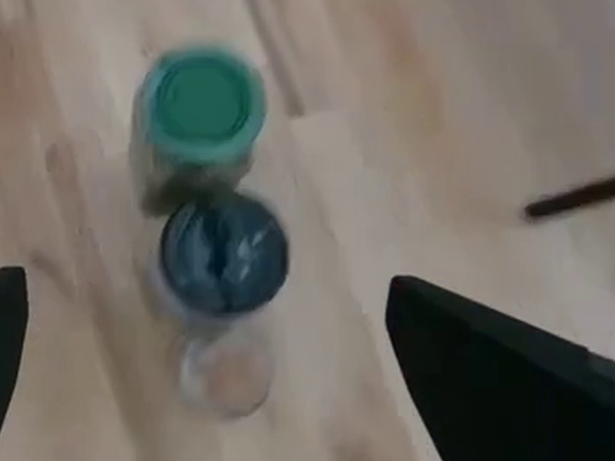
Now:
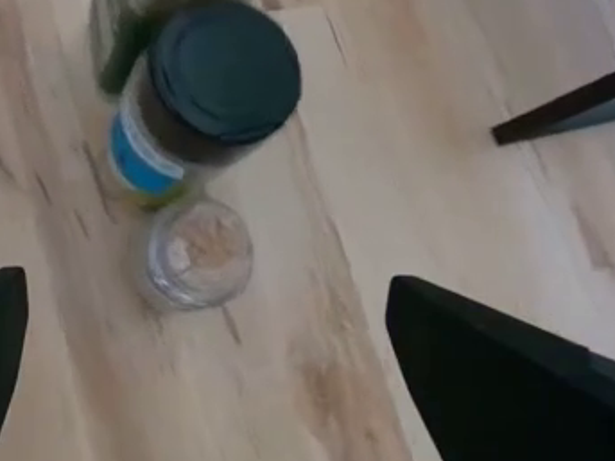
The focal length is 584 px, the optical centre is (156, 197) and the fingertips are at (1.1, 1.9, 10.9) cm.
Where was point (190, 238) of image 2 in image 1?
[211, 374]
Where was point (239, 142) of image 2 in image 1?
[247, 306]
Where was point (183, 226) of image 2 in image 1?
[204, 365]
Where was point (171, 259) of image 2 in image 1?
[198, 388]
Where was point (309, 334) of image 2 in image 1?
[341, 420]
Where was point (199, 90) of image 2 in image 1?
[206, 266]
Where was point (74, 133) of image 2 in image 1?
[122, 249]
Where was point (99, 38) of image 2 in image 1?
[137, 173]
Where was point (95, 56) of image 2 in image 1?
[136, 186]
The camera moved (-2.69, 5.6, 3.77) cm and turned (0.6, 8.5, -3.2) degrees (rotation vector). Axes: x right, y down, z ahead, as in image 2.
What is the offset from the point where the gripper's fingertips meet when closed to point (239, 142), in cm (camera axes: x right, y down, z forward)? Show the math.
Same point in image 1: (247, 306)
Lens distortion: small
With the camera's turn undone = (247, 306) rotated by (-0.6, -8.5, 3.2) degrees = (153, 314)
Parallax in y = 314 - 142 = 172 px
Pixels from centre = 314 - 197 = 117 px
Depth = (focal length * move down - pixels from centre * move ahead) / parallax = (584 * 5.6 - 117 * 3.77) / 172 = (3270.4 - 441.09) / 172 = 2829.31 / 172 = 16.4 cm
Right of the camera = (x - centre x) * depth / focal length = (239 - 156) * 16.4 / 584 = 2.3 cm
Down from the camera = (y - centre y) * depth / focal length = (142 - 197) * 16.4 / 584 = -1.5 cm
Offset = (right, down, depth) - fingertips = (2.3, -1.5, 16.4) - (1.1, 1.9, 10.9) = (1.2, -3.4, 5.5) cm
If I closed now, would that point be between the fingertips? no
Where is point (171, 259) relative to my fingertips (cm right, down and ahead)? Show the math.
Same point in image 1: (198, 388)
Lens distortion: small
With the camera's turn undone = (198, 388) rotated by (-0.6, -8.5, 3.2) degrees = (100, 395)
Parallax in y = 395 - 259 = 136 px
Pixels from centre = 395 - 197 = 198 px
Depth = (focal length * move down - pixels from centre * move ahead) / parallax = (584 * 5.6 - 198 * 3.77) / 136 = (3270.4 - 746.46) / 136 = 2523.94 / 136 = 18.6 cm
Right of the camera = (x - centre x) * depth / focal length = (171 - 156) * 18.6 / 584 = 0.5 cm
Down from the camera = (y - centre y) * depth / focal length = (259 - 197) * 18.6 / 584 = 2.0 cm
Offset = (right, down, depth) - fingertips = (0.5, 2.0, 18.6) - (1.1, 1.9, 10.9) = (-0.6, 0.1, 7.7) cm
If I closed now, would that point be between the fingertips? no
